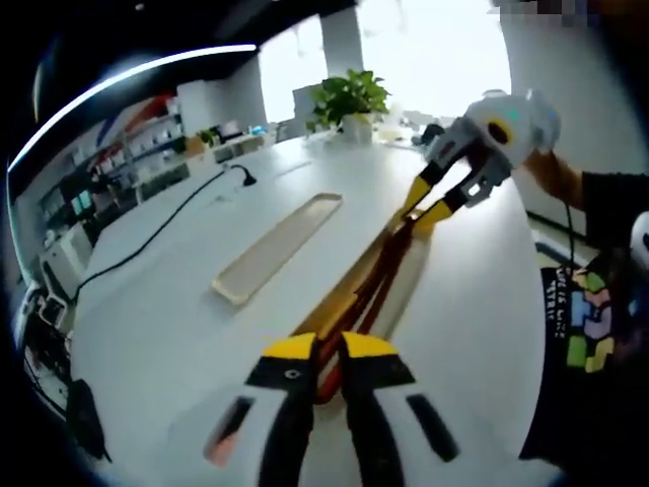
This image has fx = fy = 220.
Between pixel (339, 113) and the brown wooden utensil at pixel (361, 293), which is further from where the shot was taken?
pixel (339, 113)

What's the camera depth reading for the potted plant at pixel (348, 99), in centimeters? Digits only.
80.6

Find out if the white table at pixel (183, 304) is farther than 7 centimeters from the camera
Answer yes or no.
yes

